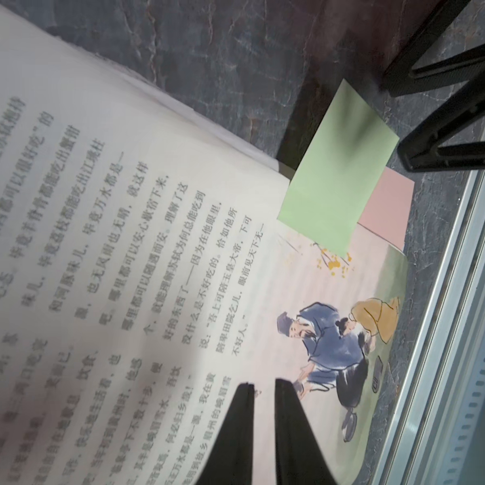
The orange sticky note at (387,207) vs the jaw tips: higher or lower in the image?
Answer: Higher
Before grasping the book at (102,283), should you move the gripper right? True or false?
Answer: False
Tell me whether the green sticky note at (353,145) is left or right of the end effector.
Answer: Right
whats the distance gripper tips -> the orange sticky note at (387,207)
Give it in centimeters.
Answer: 14.6 centimetres
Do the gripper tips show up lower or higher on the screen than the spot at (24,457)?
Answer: Higher
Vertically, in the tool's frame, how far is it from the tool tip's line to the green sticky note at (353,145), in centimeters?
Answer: Up by 6.2 centimetres
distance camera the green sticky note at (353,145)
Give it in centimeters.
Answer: 16.1 centimetres
